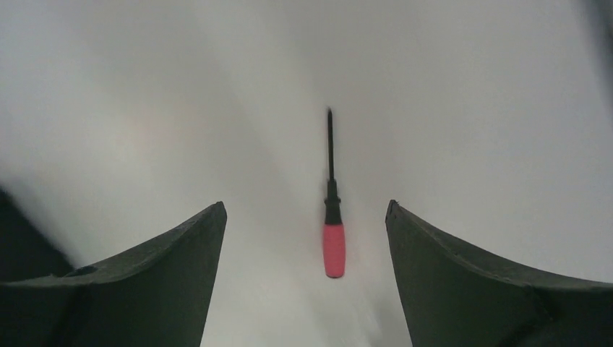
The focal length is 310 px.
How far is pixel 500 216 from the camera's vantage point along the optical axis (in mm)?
286

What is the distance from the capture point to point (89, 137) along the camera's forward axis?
0.324m

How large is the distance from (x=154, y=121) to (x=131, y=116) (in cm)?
2.4

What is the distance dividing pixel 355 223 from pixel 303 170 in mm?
72

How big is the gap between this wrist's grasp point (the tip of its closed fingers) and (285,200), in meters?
0.164

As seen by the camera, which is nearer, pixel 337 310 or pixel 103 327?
pixel 103 327

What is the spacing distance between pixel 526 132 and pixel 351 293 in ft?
0.737

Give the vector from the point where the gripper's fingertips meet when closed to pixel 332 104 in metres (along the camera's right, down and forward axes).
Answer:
(0.022, -0.079, 0.131)

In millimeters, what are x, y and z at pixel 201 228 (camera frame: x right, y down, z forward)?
(-39, 20, 112)

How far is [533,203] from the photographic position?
27.9cm

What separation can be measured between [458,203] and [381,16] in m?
0.180

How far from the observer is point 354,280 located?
1.068ft

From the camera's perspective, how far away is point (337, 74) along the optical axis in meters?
0.273

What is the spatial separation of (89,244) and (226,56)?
275 millimetres

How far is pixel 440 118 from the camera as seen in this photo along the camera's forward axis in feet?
0.890

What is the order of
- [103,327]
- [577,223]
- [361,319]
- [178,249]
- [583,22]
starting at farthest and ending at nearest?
1. [361,319]
2. [577,223]
3. [583,22]
4. [178,249]
5. [103,327]

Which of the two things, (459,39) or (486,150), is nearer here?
(459,39)

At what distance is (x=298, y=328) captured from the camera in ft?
1.155

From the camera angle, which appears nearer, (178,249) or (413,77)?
(178,249)

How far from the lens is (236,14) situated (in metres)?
0.271

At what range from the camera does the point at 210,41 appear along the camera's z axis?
11.05 inches

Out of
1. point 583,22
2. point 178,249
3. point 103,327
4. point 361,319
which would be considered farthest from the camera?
point 361,319

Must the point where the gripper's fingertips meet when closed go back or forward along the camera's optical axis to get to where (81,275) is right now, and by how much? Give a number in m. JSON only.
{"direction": "back", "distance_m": 0.080}

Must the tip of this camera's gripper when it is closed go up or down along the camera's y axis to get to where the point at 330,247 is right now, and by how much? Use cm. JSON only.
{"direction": "down", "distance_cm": 5.6}

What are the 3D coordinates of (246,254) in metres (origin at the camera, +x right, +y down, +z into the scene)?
(-0.067, 0.087, 0.335)

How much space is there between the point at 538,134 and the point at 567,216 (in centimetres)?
8.2

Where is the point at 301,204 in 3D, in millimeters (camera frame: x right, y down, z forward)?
(-8, 31, 311)
